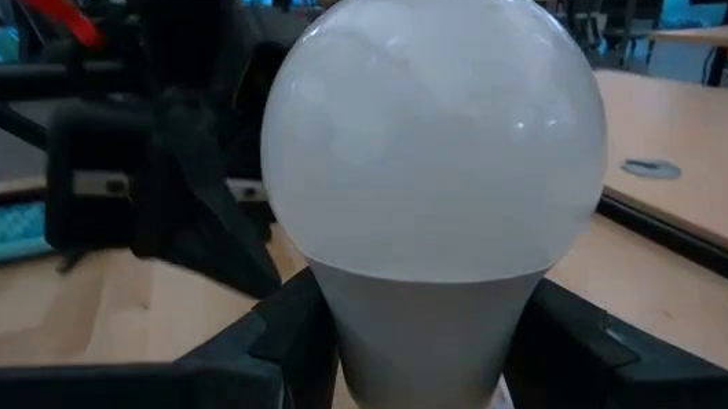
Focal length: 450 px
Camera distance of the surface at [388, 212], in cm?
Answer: It's 7 centimeters away.
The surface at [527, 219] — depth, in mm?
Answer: It's roughly 66 millimeters from the lens.
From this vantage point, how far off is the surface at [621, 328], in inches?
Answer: Looks like 3 inches.
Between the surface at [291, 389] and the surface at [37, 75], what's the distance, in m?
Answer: Looks like 0.98 meters.
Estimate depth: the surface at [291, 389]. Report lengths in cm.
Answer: Somewhere near 6 centimeters.
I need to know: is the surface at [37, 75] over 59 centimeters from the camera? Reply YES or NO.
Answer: YES
